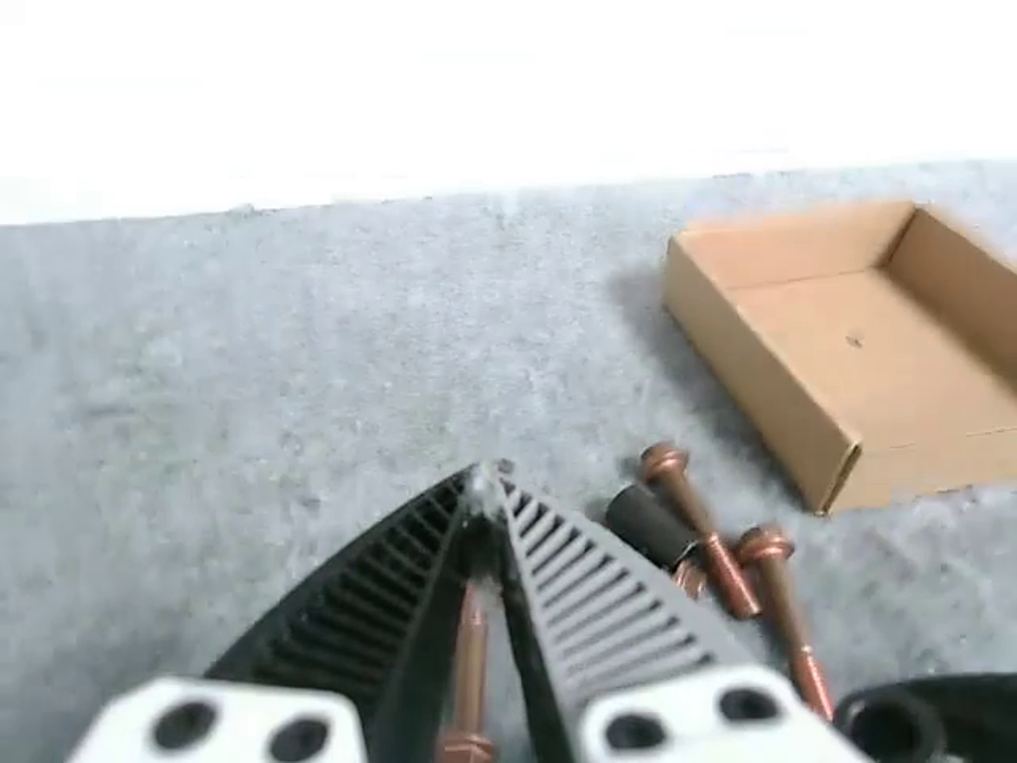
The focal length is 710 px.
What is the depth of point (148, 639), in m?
0.23
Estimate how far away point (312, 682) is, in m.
0.08
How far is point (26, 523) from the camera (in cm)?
25.4
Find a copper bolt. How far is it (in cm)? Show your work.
Location: (665, 461)
Endpoints: (656, 445), (738, 617)
Apparent size = √((738 - 656)² + (617 - 445)²) = 191 px
True size ≈ 6.8 cm
Depth = focal length · true size / apparent size = 710 · 6.8 / 191 = 25.3 cm
